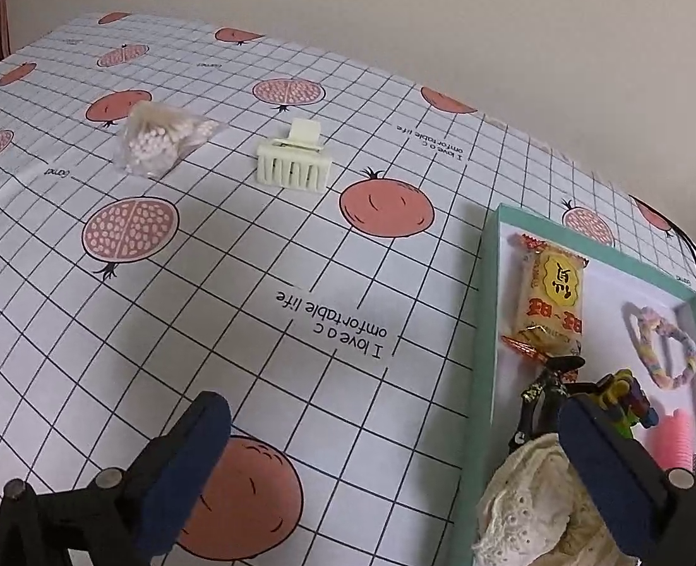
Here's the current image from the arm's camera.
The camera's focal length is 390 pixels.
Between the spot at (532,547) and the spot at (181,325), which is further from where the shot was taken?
The spot at (181,325)
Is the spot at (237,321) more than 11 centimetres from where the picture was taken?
Yep
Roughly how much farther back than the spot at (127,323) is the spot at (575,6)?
9.9 centimetres
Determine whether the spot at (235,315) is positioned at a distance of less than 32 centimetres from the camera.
Yep
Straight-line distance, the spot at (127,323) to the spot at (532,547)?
22.8 centimetres
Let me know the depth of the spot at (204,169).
27.3 centimetres
